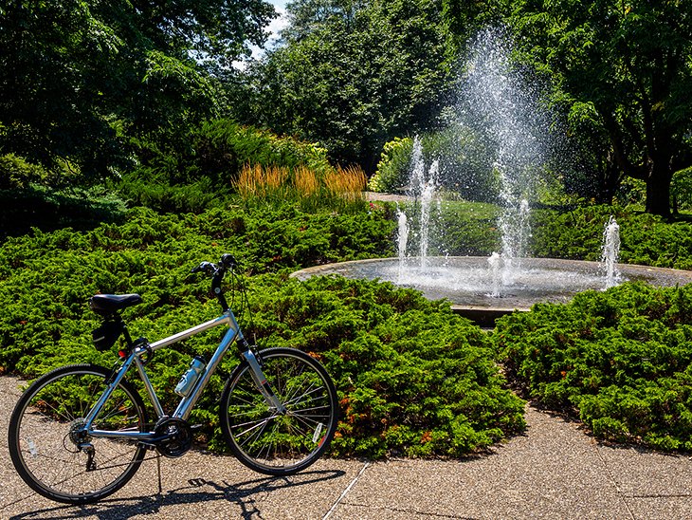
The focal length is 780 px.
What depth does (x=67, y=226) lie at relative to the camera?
1175 cm

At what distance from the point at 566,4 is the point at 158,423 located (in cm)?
1456

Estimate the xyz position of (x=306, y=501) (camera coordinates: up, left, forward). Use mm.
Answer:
(-1163, 190, 3746)

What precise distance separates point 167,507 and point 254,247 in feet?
25.2

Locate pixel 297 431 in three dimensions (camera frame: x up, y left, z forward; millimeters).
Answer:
(-952, 272, 4320)

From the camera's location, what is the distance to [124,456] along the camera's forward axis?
155 inches

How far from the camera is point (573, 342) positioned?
552 cm

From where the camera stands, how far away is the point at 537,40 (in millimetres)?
18094

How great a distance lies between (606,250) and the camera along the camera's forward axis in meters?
11.4

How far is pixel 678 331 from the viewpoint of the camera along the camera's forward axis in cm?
532

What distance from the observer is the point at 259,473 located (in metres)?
4.12

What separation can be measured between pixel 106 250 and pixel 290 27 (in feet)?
182

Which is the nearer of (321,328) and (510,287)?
(321,328)

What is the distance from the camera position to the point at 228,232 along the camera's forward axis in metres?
12.0

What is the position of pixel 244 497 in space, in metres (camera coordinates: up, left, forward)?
(-1.16, 0.50, 3.79)

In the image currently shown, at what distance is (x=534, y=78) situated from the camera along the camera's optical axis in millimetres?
21375

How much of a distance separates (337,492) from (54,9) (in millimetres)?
10090

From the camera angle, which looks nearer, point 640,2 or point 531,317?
point 531,317

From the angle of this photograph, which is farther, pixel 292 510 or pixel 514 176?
pixel 514 176

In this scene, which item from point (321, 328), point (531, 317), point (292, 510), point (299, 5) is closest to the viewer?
point (292, 510)

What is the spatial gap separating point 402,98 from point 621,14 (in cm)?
2039

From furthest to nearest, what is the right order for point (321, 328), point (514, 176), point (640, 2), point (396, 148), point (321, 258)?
point (396, 148) → point (514, 176) → point (640, 2) → point (321, 258) → point (321, 328)

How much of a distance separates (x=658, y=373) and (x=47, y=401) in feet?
12.6
